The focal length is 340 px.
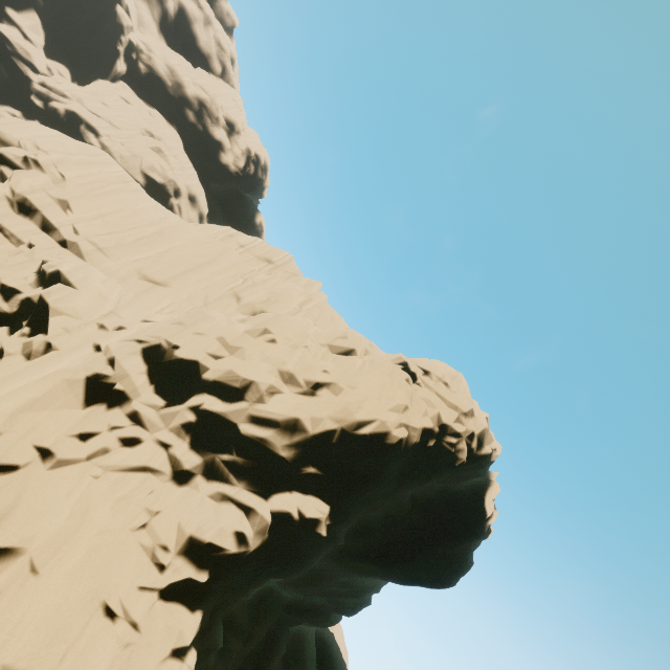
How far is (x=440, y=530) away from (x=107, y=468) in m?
15.9

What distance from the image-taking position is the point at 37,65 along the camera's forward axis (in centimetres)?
5275

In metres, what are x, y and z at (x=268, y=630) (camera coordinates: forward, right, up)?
(21.66, -4.30, -19.12)

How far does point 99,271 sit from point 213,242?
513 inches

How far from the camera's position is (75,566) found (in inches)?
368

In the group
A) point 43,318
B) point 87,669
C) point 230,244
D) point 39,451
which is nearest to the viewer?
point 87,669

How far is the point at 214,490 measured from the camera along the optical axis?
40.4 ft

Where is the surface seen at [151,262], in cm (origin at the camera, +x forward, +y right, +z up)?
(2205, -1209, 479)

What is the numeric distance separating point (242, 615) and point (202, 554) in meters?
10.4

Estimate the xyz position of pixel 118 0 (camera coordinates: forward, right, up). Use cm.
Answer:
(6138, -3961, 6128)

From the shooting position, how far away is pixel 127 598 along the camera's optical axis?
31.6 ft

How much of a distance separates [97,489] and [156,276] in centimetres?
1437

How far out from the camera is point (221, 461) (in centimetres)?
1273

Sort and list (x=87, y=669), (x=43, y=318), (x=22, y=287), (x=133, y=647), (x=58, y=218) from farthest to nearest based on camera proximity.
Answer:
(x=58, y=218)
(x=22, y=287)
(x=43, y=318)
(x=133, y=647)
(x=87, y=669)

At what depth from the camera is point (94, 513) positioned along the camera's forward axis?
10.6 m

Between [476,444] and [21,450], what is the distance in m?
18.7

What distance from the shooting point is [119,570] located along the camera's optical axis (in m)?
10.0

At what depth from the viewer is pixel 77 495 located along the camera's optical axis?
1083 cm

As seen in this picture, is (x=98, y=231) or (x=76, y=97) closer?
(x=98, y=231)

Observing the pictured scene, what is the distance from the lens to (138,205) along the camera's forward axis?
2422 cm

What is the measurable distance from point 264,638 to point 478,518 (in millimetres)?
15559

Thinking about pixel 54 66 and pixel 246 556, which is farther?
pixel 54 66

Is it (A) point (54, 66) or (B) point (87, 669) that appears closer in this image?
(B) point (87, 669)
